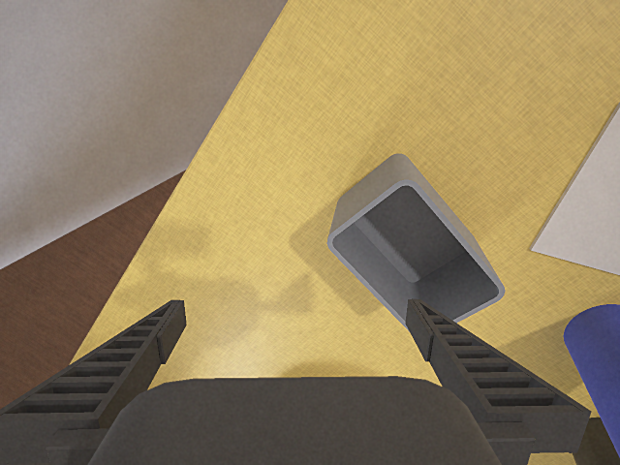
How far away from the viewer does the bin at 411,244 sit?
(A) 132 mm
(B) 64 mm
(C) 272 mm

C

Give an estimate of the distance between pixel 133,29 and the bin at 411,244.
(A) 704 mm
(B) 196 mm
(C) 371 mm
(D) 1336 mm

C

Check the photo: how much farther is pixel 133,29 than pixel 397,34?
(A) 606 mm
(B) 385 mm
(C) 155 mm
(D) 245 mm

C

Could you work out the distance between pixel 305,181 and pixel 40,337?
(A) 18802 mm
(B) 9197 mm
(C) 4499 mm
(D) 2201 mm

D

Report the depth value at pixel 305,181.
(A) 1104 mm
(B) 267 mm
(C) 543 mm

B

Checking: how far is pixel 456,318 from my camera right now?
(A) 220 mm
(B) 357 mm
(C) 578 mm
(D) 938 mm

A

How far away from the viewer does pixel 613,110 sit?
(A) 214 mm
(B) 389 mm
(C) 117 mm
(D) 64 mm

A

